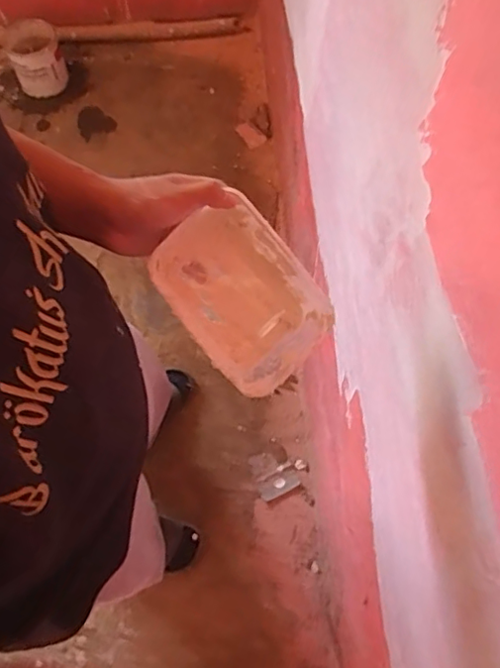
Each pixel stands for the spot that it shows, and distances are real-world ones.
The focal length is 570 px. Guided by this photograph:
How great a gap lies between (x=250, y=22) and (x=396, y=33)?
6.307 feet

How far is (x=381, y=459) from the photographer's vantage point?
0.790 metres

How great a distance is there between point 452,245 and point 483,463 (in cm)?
17.2

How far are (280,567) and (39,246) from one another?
4.159 feet

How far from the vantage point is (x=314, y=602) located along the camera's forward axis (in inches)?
54.34

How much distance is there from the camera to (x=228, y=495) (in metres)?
1.501

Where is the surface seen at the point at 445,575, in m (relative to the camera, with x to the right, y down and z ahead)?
(0.181, 0.222, 0.553)

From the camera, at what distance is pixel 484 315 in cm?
42.0

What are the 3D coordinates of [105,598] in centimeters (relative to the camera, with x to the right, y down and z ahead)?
(-15.5, 28.0, 63.2)

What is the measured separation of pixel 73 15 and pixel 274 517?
197.5cm

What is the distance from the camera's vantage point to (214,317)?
0.582 meters

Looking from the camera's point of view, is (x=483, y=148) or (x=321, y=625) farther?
(x=321, y=625)

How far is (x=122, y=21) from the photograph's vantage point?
2.192m

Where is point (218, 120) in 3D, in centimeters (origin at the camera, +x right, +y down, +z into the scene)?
(-12.1, -81.2, 209.3)

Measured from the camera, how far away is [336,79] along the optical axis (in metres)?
0.889

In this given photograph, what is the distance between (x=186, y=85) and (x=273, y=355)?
1851 millimetres

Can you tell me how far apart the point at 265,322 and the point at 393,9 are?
0.368 metres

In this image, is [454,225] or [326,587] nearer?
[454,225]

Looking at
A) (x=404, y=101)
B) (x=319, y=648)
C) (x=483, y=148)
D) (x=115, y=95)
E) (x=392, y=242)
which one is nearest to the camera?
(x=483, y=148)

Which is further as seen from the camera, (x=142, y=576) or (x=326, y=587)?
(x=326, y=587)

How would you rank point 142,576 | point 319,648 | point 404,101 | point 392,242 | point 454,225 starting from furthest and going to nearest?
1. point 319,648
2. point 142,576
3. point 392,242
4. point 404,101
5. point 454,225

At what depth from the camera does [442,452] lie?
1.786 feet

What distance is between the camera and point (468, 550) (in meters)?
0.490
